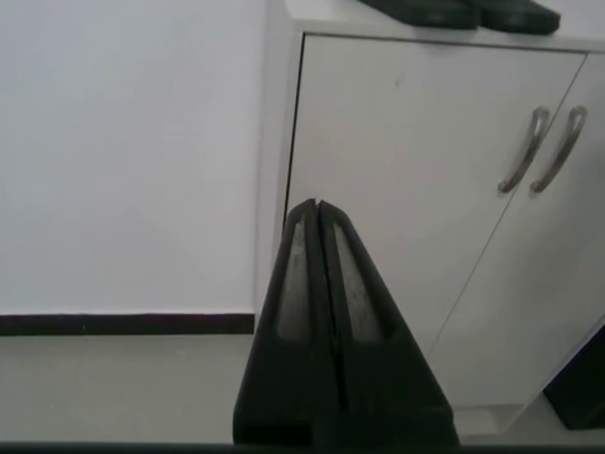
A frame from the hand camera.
1. What depth would a depth sensor at the camera report for pixel <593, 199>? Tell me briefly.
Estimated at 382 millimetres.
2. Please determine whether pixel <68, 250> is closer to the camera than pixel <68, 67>.
No
3. which one closer to camera, pixel <122, 366> or pixel <410, 209>? Answer in a sentence.
It's pixel <410, 209>.
4. depth of pixel <455, 106>
Answer in a sentence.
The camera is 289 millimetres from pixel <455, 106>.
5. How long would a straight line from pixel <487, 186> to pixel <455, 106> be? Tell me briefly.
Looks like 86 millimetres.
6. Estimate how far from the lens pixel <487, 186> is. Tell me briefly.
About 342 millimetres.
7. Quick check: how far is pixel <122, 366> from pixel <68, 250>? Tell me briefly.
228 millimetres
